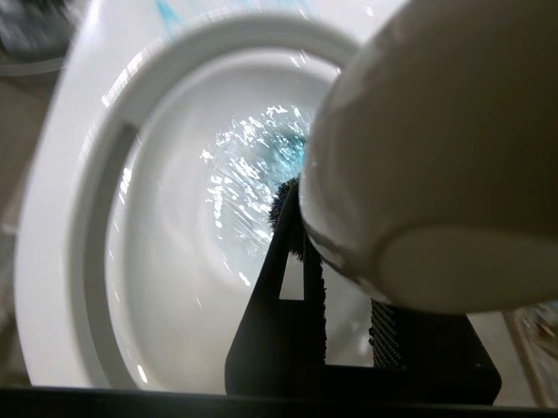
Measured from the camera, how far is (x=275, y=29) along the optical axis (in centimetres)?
33.6

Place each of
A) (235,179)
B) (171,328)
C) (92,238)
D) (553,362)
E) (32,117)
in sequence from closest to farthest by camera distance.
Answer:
1. (92,238)
2. (171,328)
3. (235,179)
4. (553,362)
5. (32,117)

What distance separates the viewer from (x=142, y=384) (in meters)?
0.361

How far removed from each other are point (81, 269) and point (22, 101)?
52.0cm

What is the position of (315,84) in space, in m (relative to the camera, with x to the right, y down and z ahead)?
(0.038, -0.131, 0.392)

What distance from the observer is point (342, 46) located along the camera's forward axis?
32.9 cm

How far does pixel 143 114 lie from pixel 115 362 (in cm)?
23.0

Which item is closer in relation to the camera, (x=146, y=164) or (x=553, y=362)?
(x=146, y=164)

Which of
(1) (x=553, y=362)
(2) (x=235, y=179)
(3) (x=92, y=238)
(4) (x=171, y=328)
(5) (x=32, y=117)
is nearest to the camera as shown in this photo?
(3) (x=92, y=238)

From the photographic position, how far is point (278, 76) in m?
0.397

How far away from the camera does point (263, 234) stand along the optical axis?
0.475 meters

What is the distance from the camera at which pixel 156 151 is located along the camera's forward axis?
39.7cm

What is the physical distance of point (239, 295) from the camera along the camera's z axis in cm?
44.9

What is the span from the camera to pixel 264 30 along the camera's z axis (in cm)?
33.9

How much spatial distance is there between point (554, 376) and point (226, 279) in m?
0.621

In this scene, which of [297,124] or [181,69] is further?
[297,124]

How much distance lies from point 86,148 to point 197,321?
21.6 cm

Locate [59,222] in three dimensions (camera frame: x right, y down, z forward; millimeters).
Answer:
(-179, 11, 320)

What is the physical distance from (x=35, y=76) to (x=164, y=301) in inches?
12.19

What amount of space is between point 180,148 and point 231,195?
0.281ft

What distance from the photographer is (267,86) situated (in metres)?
0.411

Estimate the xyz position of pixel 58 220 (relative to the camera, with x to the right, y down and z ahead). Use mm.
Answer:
(-180, 10, 320)
